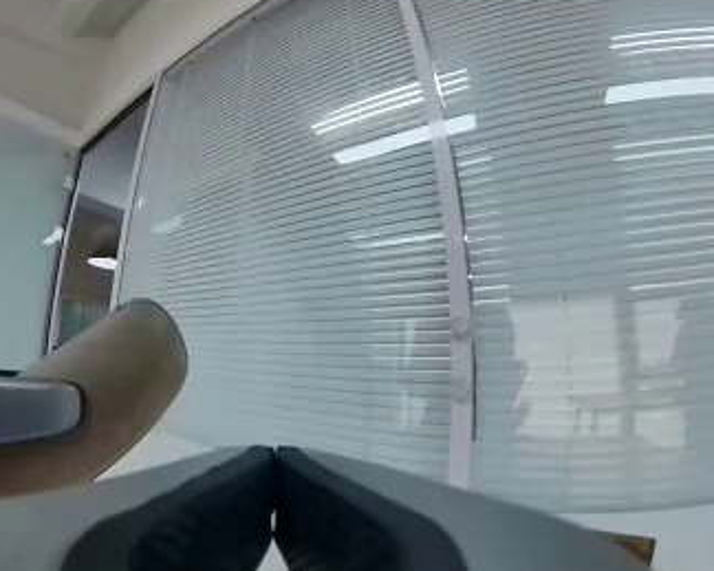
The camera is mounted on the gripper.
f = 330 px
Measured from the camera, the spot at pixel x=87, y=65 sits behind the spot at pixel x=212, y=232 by 79.2 centimetres.
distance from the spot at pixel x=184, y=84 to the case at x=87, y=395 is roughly 143.6 centimetres
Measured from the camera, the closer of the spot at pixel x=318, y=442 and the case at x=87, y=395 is the case at x=87, y=395.
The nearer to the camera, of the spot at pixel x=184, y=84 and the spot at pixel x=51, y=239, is the spot at pixel x=184, y=84.
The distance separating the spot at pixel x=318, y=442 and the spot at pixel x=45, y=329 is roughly 176.6 centimetres.
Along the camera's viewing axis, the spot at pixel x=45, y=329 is 131.4 centimetres out.
